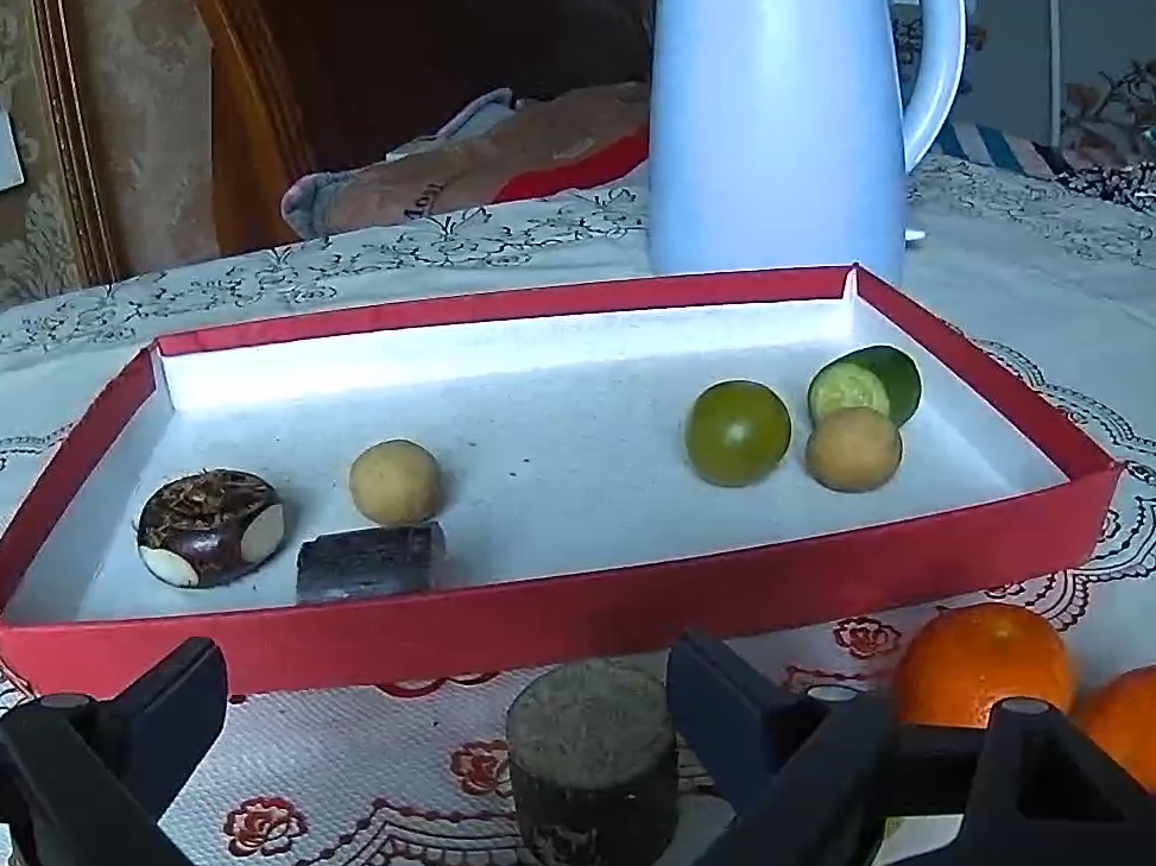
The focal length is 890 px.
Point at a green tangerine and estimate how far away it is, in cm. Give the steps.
Pixel: (740, 431)
Endpoints: (737, 380), (737, 487)
Size in pixels = 487 - 380 = 107 px
Physical size ≈ 3.4 cm
Distance from the camera = focal length * physical size / size in pixels = 890 * 3.4 / 107 = 28.3 cm
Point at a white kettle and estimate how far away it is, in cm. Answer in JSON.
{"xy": [785, 75], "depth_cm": 39.4}
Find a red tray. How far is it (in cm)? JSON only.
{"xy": [575, 619], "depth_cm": 20.7}
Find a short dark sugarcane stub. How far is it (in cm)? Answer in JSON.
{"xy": [594, 770], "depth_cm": 14.9}
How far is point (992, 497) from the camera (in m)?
0.254
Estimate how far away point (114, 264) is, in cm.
107.1
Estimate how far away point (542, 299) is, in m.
0.369
